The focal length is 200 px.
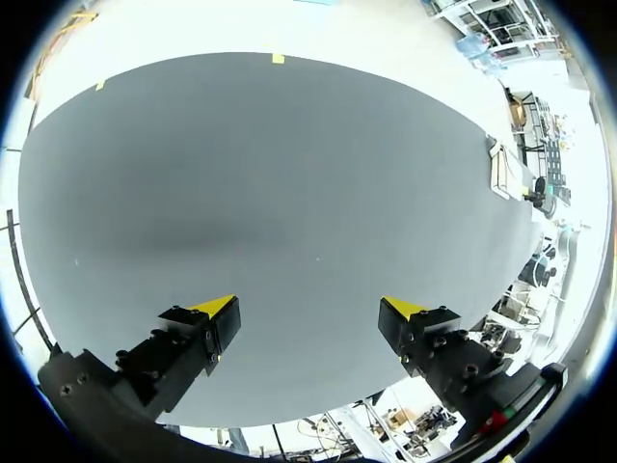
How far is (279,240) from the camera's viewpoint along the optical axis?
9.54 inches

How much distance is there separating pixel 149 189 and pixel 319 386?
1.411 ft

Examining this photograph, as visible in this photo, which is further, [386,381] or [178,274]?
[386,381]

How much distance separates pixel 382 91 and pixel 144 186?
35.8cm

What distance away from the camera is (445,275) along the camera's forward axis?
369mm

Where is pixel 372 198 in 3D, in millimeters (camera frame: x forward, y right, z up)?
(273, 90, 44)

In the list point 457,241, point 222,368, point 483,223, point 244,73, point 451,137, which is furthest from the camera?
point 483,223

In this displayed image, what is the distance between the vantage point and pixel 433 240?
33.3 centimetres

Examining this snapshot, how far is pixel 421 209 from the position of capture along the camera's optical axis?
0.308 meters

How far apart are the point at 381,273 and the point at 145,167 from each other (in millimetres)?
361

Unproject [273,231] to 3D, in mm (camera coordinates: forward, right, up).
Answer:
(238, -41, -2)

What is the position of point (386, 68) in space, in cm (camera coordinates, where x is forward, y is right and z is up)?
(24.5, 13.1, 27.3)

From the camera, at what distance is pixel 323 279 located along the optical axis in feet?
0.886

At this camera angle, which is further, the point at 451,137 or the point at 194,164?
the point at 451,137

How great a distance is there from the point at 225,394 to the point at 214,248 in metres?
0.280

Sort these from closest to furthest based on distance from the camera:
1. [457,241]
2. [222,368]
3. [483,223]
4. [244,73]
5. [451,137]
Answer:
1. [244,73]
2. [222,368]
3. [451,137]
4. [457,241]
5. [483,223]

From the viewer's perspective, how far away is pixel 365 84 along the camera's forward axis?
0.789 ft

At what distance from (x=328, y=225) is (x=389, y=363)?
14.45 inches

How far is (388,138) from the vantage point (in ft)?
0.872

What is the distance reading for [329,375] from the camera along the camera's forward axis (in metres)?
0.314

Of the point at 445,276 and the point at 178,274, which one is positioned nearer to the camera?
the point at 178,274

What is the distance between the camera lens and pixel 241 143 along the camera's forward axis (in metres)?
0.208

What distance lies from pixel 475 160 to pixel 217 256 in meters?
0.577
